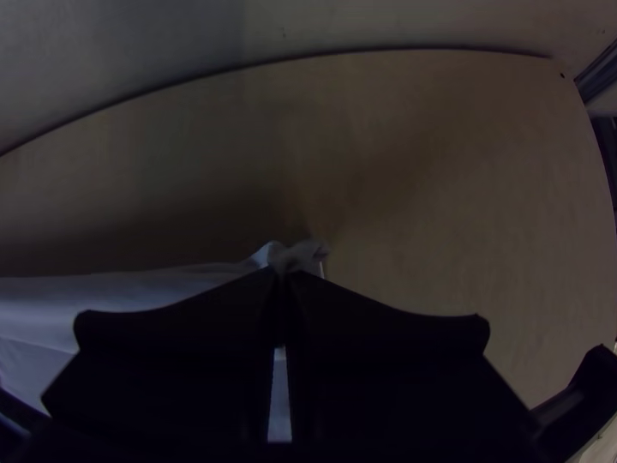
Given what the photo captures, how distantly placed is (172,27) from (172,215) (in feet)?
0.422

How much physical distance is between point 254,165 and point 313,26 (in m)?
0.109

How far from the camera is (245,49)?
182mm

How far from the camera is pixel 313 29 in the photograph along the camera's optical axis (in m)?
0.173

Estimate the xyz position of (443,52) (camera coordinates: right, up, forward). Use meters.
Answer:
(0.114, 0.139, 0.188)

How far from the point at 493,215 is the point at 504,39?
0.554ft

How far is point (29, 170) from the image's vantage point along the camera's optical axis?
0.183 metres

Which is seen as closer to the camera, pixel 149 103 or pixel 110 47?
pixel 110 47

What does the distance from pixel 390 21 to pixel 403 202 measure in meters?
0.134

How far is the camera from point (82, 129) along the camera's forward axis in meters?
0.186

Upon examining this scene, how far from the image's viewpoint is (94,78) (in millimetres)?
165

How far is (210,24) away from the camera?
15.1 centimetres

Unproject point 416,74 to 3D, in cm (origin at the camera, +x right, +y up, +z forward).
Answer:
(8.4, 11.3, 18.6)

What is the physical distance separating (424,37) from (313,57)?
9.6 cm

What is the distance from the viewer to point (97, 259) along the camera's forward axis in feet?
0.579

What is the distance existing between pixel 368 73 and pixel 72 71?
0.231 metres

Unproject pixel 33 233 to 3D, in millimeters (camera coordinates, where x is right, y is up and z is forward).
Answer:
(-243, -12, 178)

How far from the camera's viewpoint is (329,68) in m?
0.187

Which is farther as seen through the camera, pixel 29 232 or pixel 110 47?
pixel 29 232

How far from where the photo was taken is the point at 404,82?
0.185m
